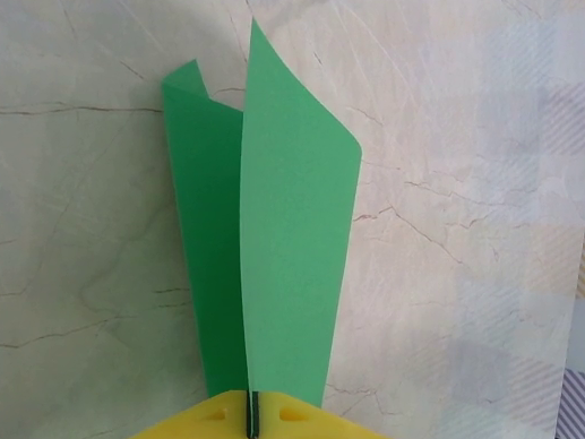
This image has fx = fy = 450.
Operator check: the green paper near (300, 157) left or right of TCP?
right
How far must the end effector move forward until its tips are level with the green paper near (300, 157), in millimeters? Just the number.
80
